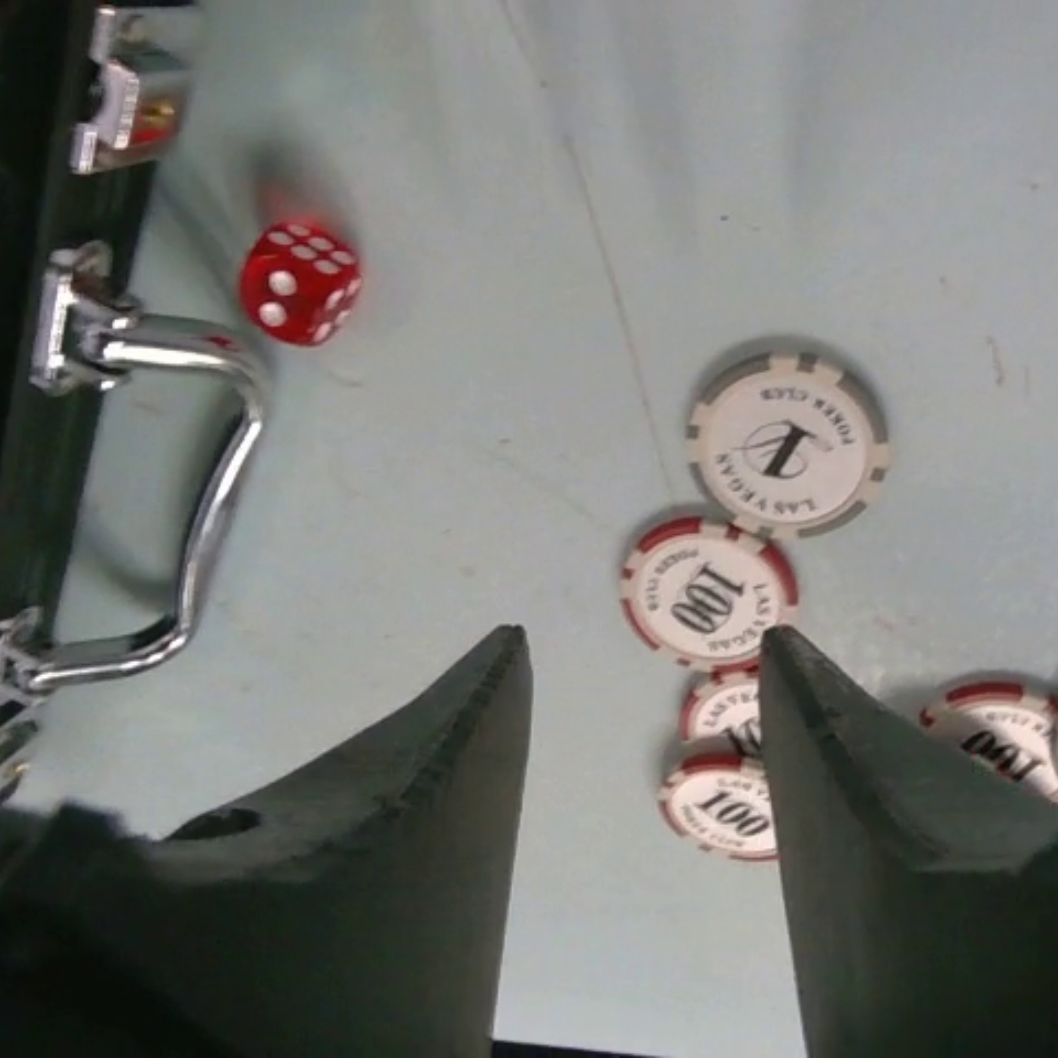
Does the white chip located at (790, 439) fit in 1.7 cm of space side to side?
no
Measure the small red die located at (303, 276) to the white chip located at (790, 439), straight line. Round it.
about 10 cm
